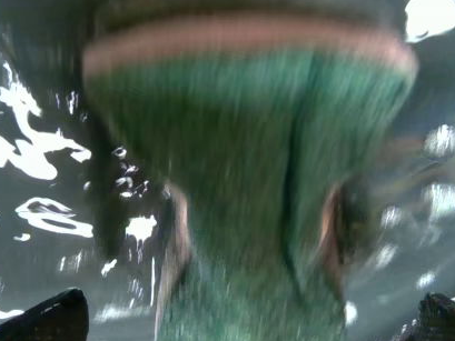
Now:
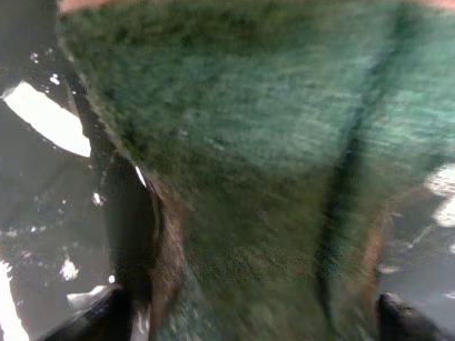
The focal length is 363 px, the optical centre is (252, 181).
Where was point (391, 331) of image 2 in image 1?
on the gripper
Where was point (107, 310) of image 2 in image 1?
on the gripper
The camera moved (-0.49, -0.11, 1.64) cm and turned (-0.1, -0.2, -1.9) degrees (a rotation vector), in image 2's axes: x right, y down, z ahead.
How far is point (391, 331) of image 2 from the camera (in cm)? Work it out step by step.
Match in image 1: it moves with the camera, so can't triangulate
Depth by eye: about 8.3 cm
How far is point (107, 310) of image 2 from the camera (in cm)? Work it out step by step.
Match in image 1: it moves with the camera, so can't triangulate
Depth by eye: about 8.1 cm
